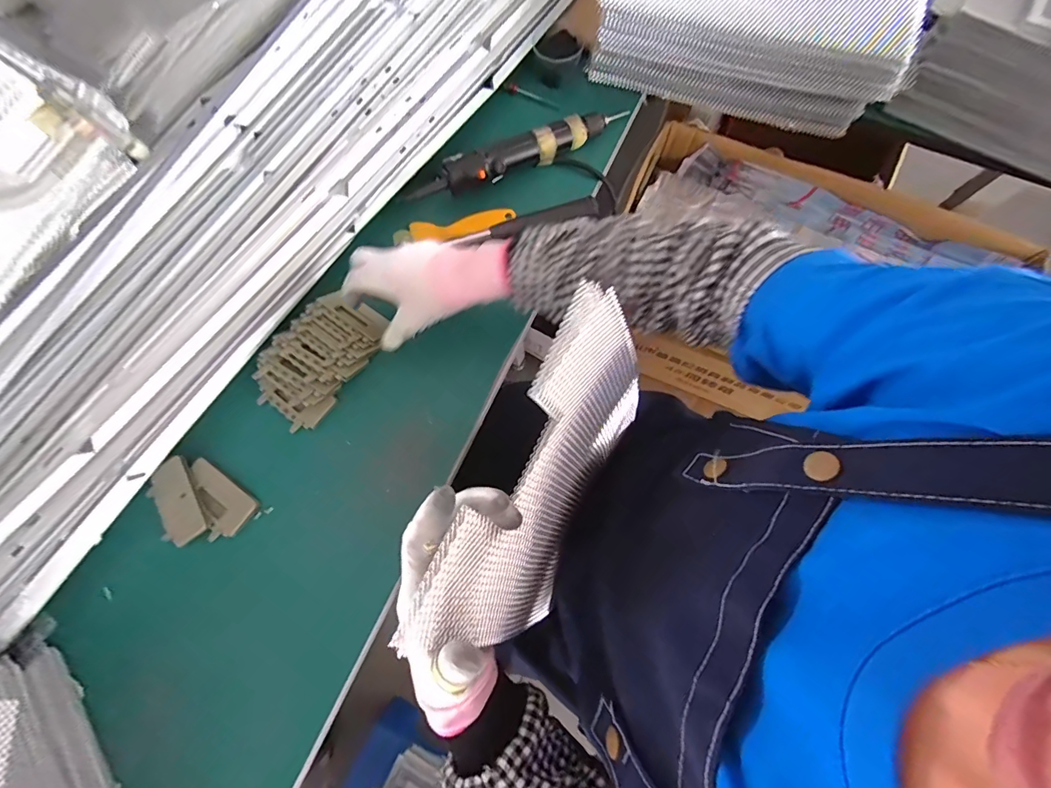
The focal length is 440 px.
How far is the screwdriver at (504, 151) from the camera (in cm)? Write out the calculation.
Opposite edges: (409, 192), (624, 117)
Physical span across the line of sight ~ 27.0 cm
Span in the image = sqrt((624 - 409)**2 + (192 - 117)**2) = 228 px
Depth = focal length * physical span / span in the image = 440 * 27.0 / 228 = 52.1 cm
